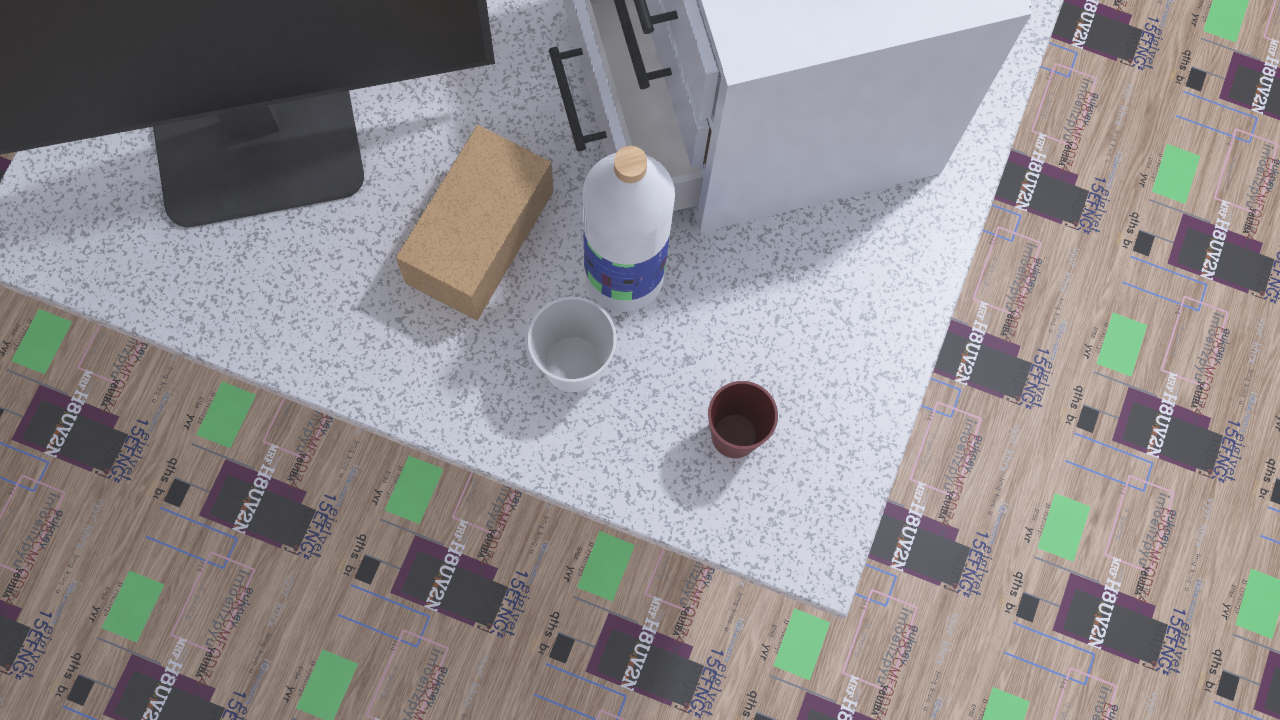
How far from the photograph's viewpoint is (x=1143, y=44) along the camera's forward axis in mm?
2700

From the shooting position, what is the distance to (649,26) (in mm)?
1399

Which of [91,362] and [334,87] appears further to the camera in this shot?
[91,362]

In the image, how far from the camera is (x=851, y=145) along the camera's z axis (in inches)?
60.54

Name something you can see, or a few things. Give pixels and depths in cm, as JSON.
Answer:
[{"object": "bottle", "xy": [626, 228], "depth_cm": 141.1}]

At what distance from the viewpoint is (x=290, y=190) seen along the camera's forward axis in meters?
1.659

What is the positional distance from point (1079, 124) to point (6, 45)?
1.868 metres

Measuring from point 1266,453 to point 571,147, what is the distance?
1.436m

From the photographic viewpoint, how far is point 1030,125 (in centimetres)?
265.0

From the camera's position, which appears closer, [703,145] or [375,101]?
[703,145]

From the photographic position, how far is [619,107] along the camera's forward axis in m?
1.603

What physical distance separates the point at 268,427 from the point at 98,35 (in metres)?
1.152

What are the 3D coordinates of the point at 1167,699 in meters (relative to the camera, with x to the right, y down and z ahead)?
(0.838, 0.539, 2.386)

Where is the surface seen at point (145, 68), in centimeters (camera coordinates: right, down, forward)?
(-48.3, -28.5, 146.7)

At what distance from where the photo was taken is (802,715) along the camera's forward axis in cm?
236.3

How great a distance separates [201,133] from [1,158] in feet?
3.585

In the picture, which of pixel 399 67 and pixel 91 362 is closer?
pixel 399 67

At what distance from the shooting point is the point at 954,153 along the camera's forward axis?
5.592 ft
